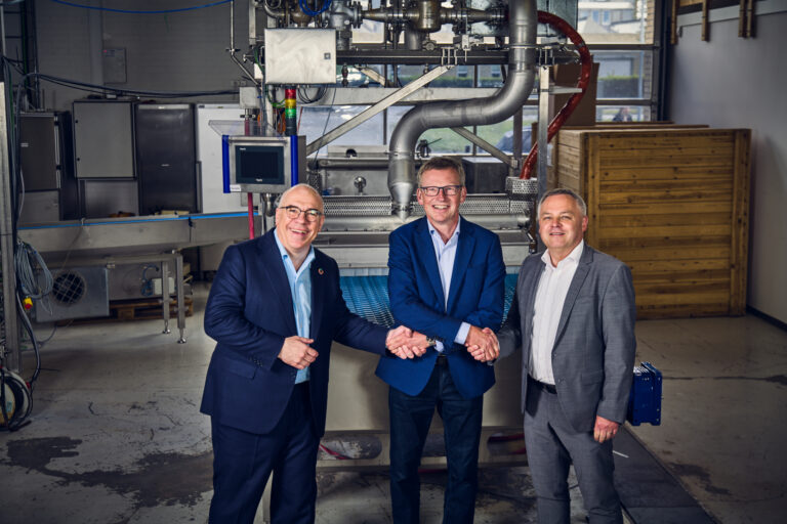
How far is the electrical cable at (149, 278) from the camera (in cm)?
1035.0
